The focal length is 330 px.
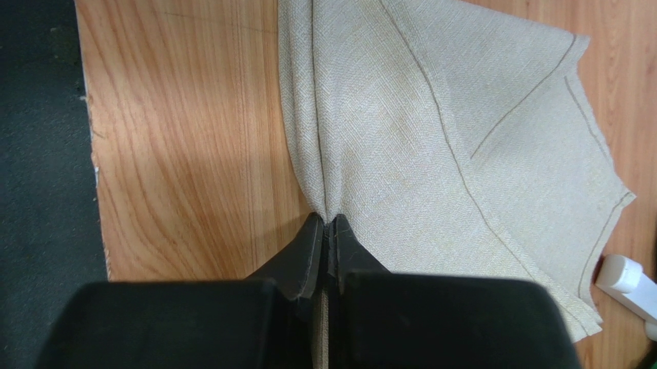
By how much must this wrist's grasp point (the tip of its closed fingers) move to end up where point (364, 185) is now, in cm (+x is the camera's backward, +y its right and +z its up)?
(-1.3, 2.0, 1.6)

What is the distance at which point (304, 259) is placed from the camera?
92 millimetres

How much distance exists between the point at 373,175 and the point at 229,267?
3.16 inches

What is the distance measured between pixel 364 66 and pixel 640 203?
1.202 feet

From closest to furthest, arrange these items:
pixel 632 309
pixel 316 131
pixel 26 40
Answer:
1. pixel 26 40
2. pixel 316 131
3. pixel 632 309

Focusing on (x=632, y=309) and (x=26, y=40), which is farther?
(x=632, y=309)

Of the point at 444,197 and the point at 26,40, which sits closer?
the point at 26,40

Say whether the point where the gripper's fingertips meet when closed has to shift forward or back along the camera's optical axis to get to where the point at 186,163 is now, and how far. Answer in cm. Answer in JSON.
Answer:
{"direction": "back", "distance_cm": 2.4}

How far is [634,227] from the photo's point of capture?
338mm

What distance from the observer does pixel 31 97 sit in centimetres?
10.6

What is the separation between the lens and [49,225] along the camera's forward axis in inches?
4.40

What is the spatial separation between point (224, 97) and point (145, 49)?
0.03 metres

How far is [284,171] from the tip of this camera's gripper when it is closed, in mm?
28

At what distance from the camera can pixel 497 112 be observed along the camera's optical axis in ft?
0.68

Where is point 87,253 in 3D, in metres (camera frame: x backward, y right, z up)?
(-0.116, -0.084, -0.025)

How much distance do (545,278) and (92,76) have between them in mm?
297

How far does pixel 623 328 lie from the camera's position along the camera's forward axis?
34.2cm

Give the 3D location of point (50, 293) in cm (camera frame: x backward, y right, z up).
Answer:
(-11.6, -9.7, -3.9)

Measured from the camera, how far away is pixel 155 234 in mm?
122

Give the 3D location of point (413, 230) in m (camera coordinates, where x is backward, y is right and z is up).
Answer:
(-0.182, 0.049, -0.026)

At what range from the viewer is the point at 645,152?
337mm

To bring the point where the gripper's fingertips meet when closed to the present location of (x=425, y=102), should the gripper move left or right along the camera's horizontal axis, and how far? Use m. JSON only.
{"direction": "right", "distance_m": 0.055}

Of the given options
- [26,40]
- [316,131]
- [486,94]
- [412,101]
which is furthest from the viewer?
[486,94]

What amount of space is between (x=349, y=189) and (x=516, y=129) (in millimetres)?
136

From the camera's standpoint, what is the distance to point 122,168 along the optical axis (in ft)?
0.38

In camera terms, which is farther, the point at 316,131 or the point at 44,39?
the point at 316,131

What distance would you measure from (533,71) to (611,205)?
0.17 m
